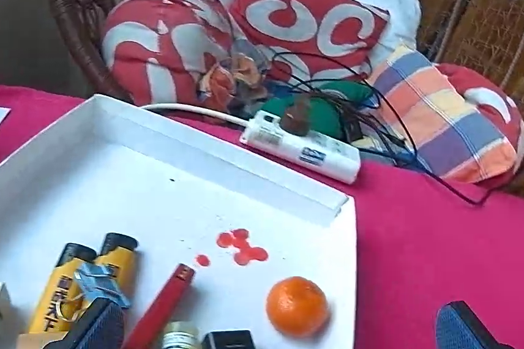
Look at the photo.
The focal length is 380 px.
Operator: Teleop here, how wide is the tangerine so I can set the jaws?
Robot: 1.5 inches
Operator: Give me the range from the camera to the white tray.
Robot: 11.8 inches
